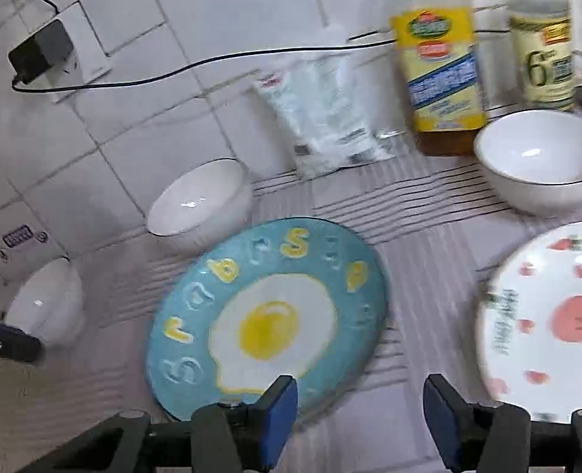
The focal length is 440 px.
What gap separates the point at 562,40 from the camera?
0.342m

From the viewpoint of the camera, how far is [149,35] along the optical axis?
1.414ft

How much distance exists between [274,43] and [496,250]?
309 mm

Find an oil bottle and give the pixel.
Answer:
(441,48)

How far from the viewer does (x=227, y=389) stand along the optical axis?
31.7 centimetres

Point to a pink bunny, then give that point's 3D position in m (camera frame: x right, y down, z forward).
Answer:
(579,320), at (0.200, 0.056, 0.260)

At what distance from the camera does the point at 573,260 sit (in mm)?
284

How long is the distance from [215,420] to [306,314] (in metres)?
0.257

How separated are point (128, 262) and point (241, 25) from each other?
0.309m

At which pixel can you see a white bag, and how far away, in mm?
[329,114], 446 mm

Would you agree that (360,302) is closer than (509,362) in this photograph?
No

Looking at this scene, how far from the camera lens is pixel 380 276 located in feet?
1.033

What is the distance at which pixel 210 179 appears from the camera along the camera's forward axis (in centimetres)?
50.3

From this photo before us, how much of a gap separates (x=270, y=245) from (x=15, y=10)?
402 mm

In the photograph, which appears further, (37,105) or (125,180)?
(125,180)

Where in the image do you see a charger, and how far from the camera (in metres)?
(42, 51), 0.358 metres

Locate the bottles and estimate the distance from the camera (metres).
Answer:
(543,53), 0.357 metres

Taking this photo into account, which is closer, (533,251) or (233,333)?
(533,251)

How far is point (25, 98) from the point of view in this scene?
46.0 centimetres

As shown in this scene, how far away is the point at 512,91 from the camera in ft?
1.537

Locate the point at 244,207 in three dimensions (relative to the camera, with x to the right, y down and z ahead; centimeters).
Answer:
(-4.6, -2.9, 44.2)

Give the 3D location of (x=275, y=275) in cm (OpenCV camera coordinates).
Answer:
(-1.3, 3.3, 38.6)

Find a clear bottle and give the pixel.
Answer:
[543,24]
